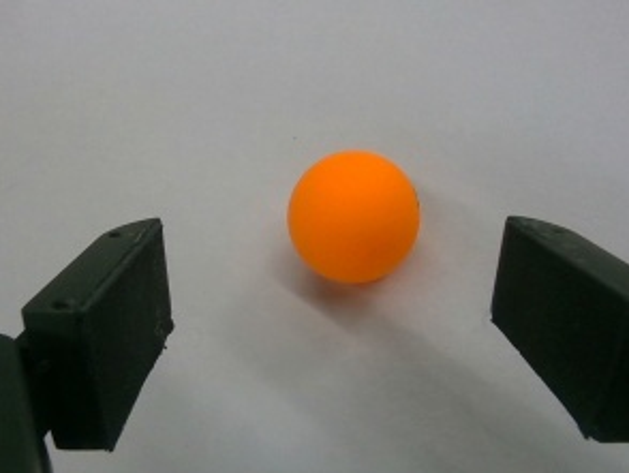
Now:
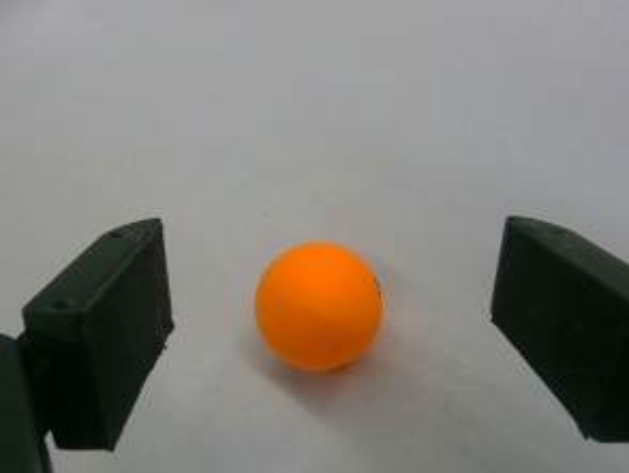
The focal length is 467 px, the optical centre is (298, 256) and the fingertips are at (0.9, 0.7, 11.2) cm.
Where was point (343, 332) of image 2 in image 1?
[377, 247]
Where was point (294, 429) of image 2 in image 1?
[325, 341]
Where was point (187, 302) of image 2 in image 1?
[216, 225]
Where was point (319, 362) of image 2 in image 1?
[352, 276]
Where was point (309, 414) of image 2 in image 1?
[340, 329]
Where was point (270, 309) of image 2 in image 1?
[302, 224]
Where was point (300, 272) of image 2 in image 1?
[334, 186]
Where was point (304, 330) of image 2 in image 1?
[337, 246]
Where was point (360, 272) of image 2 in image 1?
[397, 186]
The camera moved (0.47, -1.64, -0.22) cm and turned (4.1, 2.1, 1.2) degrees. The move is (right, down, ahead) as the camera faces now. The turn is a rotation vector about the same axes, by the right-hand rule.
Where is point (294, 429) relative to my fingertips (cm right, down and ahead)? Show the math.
Same point in image 1: (325, 341)
Lens distortion: small
Corrected for the turn = (325, 341) rotated by (-4.1, -2.1, -1.2) degrees = (310, 375)
Parallax in y = 375 − 429 = -54 px
Pixels from centre = 375 − 256 = 119 px
Depth = (focal length × move down − pixels from centre × move ahead) ÷ parallax = (467 × (-1.64) − 119 × (-0.22)) ÷ (-54) = (-765.88 − (-26.18)) ÷ (-54) = -739.7 ÷ (-54) = 13.7 cm
Right of the camera = (x − centre x) × depth ÷ focal length = (294 − 298) × 13.7 ÷ 467 = -0.1 cm
Down from the camera = (y − centre y) × depth ÷ focal length = (429 − 256) × 13.7 ÷ 467 = 5.1 cm
From the fingertips = (right, down, depth) − fingertips = (-0.1, 5.1, 13.7) − (0.9, 0.7, 11.2) = (-1.0, 4.4, 2.5) cm
Would closing now pinch that exact spot? no
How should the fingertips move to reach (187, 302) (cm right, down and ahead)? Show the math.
Same point in image 1: (216, 225)
Lens distortion: small
Corrected for the turn = (216, 225) rotated by (-4.1, -2.1, -1.2) degrees = (198, 260)
Parallax in y = 260 − 302 = -42 px
Pixels from centre = 260 − 256 = 4 px
Depth = (focal length × move down − pixels from centre × move ahead) ÷ parallax = (467 × (-1.64) − 4 × (-0.22)) ÷ (-42) = (-765.88 − (-0.88)) ÷ (-42) = -765 ÷ (-42) = 18.2 cm
Right of the camera = (x − centre x) × depth ÷ focal length = (187 − 298) × 18.2 ÷ 467 = -4.3 cm
Down from the camera = (y − centre y) × depth ÷ focal length = (302 − 256) × 18.2 ÷ 467 = 1.8 cm
From the fingertips = (right, down, depth) − fingertips = (-4.3, 1.8, 18.2) − (0.9, 0.7, 11.2) = (-5.2, 1.1, 7.0) cm
Would closing now pinch that exact spot? no
